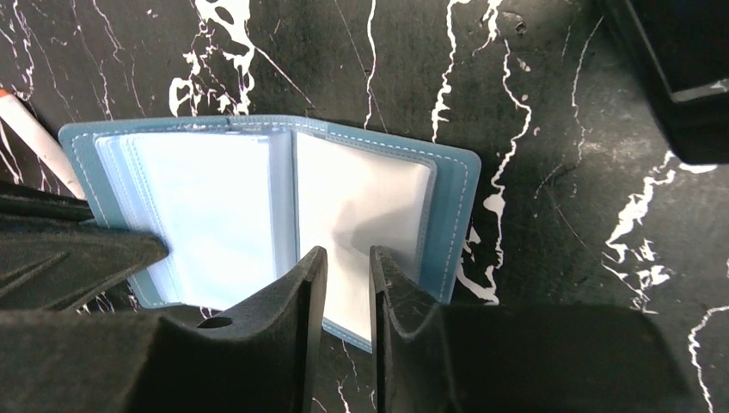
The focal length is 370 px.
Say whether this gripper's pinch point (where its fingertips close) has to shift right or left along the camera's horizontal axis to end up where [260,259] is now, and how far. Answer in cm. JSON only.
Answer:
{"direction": "left", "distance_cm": 3.9}

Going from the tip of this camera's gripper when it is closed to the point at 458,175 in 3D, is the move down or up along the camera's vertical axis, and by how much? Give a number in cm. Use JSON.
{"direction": "up", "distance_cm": 3.0}

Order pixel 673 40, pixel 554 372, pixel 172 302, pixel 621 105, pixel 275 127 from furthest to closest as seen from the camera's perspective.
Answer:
pixel 172 302, pixel 275 127, pixel 621 105, pixel 673 40, pixel 554 372

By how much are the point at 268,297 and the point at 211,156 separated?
7.4cm

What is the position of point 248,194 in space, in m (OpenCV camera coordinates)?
(-0.047, -0.006, 0.151)

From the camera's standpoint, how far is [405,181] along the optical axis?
0.445ft

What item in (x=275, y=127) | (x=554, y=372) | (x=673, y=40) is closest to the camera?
(x=554, y=372)

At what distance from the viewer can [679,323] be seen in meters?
0.120

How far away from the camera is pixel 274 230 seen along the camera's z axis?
0.160m

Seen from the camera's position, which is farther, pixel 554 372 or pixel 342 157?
pixel 342 157

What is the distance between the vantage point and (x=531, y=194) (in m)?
0.124

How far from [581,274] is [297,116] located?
4.73 inches

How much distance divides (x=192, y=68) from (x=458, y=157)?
0.123 metres

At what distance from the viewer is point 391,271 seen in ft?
0.364

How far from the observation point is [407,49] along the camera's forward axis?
12.2 cm

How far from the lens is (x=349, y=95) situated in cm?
13.7

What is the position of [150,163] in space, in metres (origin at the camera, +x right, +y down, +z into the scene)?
(-0.083, -0.018, 0.144)

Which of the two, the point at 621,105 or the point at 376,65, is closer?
the point at 621,105

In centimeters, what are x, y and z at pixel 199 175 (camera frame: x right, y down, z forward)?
(-6.6, -1.4, 14.7)

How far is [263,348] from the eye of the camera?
6.2 centimetres

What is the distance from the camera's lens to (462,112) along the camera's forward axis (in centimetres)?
12.3

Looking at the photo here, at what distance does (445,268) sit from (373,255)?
3.4cm

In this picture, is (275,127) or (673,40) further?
(275,127)

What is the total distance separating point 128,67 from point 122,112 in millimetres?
27

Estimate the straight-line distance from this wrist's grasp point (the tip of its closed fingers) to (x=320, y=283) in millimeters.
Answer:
18

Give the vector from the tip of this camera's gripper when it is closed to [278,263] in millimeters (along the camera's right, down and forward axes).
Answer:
(-32, 7, 21)

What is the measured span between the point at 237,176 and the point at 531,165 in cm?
10.7
